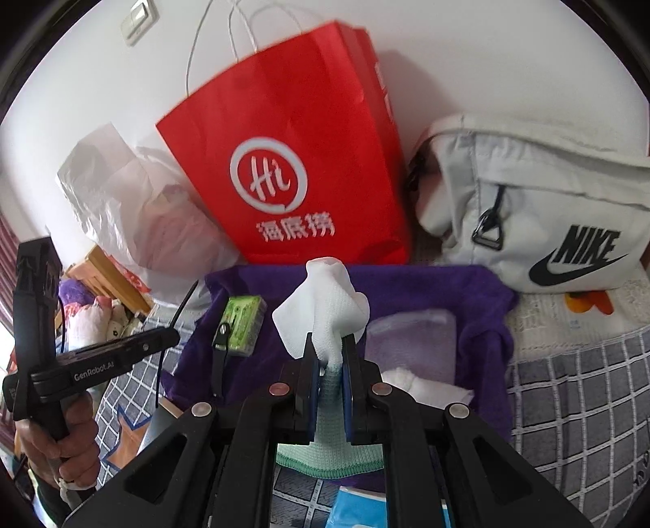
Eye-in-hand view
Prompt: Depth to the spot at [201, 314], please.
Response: Depth: 14.3 in.

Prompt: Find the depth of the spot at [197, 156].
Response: The depth is 8.8 in.

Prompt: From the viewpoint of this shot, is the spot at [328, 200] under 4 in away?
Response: No.

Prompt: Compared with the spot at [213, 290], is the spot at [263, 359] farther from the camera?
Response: No.

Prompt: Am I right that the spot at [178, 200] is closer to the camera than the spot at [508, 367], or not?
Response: No.

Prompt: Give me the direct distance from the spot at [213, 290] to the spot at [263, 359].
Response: That's roughly 5.1 in.

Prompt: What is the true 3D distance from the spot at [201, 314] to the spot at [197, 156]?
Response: Looks like 9.6 in.

